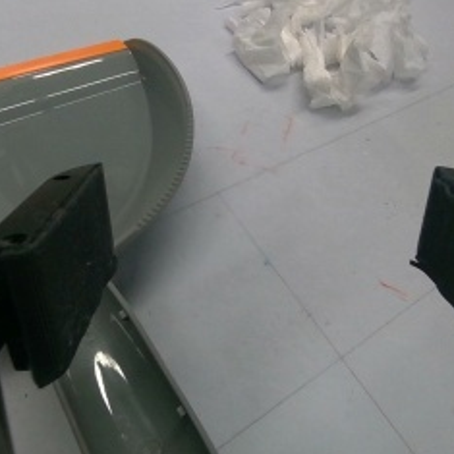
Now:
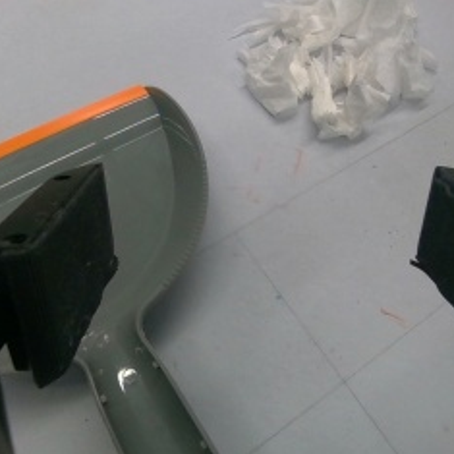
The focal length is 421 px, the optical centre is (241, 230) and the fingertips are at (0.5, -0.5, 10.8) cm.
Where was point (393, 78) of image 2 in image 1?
[387, 53]
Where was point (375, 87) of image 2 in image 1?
[371, 57]
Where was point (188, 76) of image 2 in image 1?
[171, 37]
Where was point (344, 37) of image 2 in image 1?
[336, 17]
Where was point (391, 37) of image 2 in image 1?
[386, 11]
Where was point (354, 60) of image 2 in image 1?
[346, 36]
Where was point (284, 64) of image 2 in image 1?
[277, 28]
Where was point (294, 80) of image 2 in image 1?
[285, 47]
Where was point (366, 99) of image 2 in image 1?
[363, 65]
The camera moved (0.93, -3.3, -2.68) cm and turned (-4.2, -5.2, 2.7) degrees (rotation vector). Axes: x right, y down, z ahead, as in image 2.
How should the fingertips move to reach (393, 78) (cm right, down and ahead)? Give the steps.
In image 1: (387, 53)
Lens distortion: small
Corrected for the turn = (387, 53) rotated by (4.2, 5.2, -2.7) degrees = (428, 0)
Shift in y = 0 - 78 = -78 px
Pixels from centre = 0 - 230 = -230 px
Depth = (focal length × move down - pixels from centre × move ahead) / shift = (421 × (-3.3) - (-230) × (-2.68)) / (-78) = (-1389.3 - 616.4) / (-78) = -2005.7 / (-78) = 25.7 cm
Right of the camera = (x - centre x) × depth / focal length = (393 - 241) × 25.7 / 421 = 9.3 cm
Down from the camera = (y - centre y) × depth / focal length = (78 - 230) × 25.7 / 421 = -9.3 cm
Offset = (right, down, depth) - fingertips = (9.3, -9.3, 25.7) - (0.5, -0.5, 10.8) = (8.8, -8.8, 14.9) cm
Between the fingers? no
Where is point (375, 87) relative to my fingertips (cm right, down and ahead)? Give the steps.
In image 1: (371, 57)
Lens distortion: small
Corrected for the turn = (371, 57) rotated by (4.2, 5.2, -2.7) degrees = (410, 6)
Shift in y = 6 - 87 = -81 px
Pixels from centre = 6 - 230 = -224 px
Depth = (focal length × move down - pixels from centre × move ahead) / shift = (421 × (-3.3) - (-224) × (-2.68)) / (-81) = (-1389.3 - 600.32) / (-81) = -1989.62 / (-81) = 24.6 cm
Right of the camera = (x - centre x) × depth / focal length = (375 - 241) × 24.6 / 421 = 7.8 cm
Down from the camera = (y - centre y) × depth / focal length = (87 - 230) × 24.6 / 421 = -8.4 cm
Offset = (right, down, depth) - fingertips = (7.8, -8.4, 24.6) - (0.5, -0.5, 10.8) = (7.3, -7.9, 13.8) cm
Between the fingers? no
